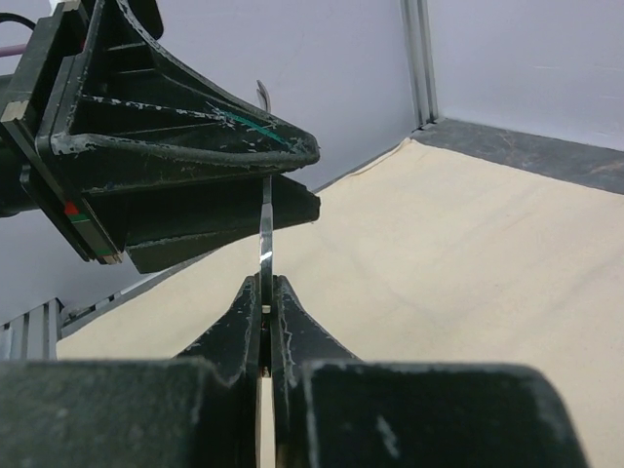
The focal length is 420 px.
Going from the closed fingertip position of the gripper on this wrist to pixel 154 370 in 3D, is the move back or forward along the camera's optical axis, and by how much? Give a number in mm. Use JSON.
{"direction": "back", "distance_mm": 116}

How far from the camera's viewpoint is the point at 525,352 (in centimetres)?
34.9

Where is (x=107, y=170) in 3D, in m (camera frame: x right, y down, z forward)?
(-0.064, -0.020, 0.126)

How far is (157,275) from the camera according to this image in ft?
1.95

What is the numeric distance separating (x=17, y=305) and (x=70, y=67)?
1.913 ft

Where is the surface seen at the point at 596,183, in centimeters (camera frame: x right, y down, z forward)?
(32.0, -5.7, 50.7)

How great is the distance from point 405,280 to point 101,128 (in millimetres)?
362

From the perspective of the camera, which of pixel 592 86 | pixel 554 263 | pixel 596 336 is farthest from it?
pixel 592 86

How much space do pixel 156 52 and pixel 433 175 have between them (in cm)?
50.3

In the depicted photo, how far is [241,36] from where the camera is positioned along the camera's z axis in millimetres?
603

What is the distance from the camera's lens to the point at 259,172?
13.9 cm

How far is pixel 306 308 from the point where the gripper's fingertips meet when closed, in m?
0.30

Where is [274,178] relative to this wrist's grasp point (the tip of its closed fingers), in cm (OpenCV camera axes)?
(0.1, -3.9, 1.8)

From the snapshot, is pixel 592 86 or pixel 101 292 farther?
pixel 101 292

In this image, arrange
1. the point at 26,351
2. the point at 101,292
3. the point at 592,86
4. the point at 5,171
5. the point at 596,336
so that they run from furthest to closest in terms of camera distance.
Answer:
the point at 101,292 → the point at 592,86 → the point at 26,351 → the point at 596,336 → the point at 5,171

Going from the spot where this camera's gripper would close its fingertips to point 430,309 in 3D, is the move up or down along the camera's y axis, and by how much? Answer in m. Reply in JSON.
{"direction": "down", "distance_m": 0.054}

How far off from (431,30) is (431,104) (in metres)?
0.13

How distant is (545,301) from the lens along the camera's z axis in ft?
1.26

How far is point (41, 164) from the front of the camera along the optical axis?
12.4 cm

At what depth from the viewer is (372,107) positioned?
768 mm

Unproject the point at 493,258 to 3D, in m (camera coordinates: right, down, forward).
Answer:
(0.182, 0.025, 0.443)

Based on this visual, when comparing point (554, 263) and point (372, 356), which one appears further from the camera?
point (554, 263)

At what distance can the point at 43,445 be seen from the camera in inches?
1.11

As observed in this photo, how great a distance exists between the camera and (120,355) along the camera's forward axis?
460mm

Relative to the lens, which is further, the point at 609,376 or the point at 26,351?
the point at 26,351

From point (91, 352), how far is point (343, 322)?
0.996 feet

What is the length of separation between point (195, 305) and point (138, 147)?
1.325ft
